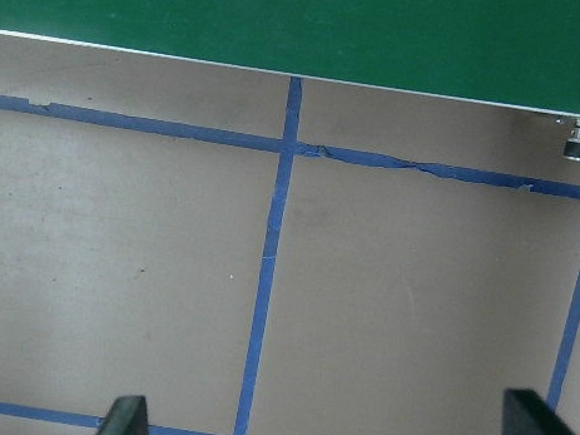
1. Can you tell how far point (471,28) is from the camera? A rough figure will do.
approx. 34 cm
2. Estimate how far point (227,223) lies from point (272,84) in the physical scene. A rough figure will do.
approx. 11 cm
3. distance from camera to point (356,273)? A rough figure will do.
approx. 45 cm
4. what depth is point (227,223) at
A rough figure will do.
approx. 44 cm
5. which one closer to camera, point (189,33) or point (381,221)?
point (189,33)
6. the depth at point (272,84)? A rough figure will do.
approx. 42 cm
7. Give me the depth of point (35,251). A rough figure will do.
approx. 44 cm
